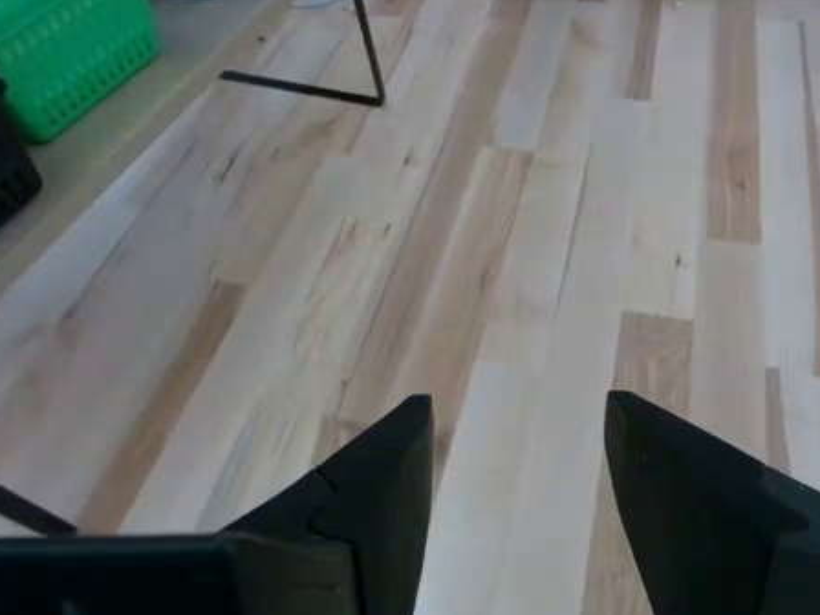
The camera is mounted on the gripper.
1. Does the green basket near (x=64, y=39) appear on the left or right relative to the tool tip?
left
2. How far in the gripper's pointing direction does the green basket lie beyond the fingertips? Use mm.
approx. 220 mm
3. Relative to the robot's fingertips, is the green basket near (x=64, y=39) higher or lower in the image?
higher
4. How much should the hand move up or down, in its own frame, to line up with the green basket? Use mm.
up: 85 mm
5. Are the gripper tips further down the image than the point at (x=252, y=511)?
no
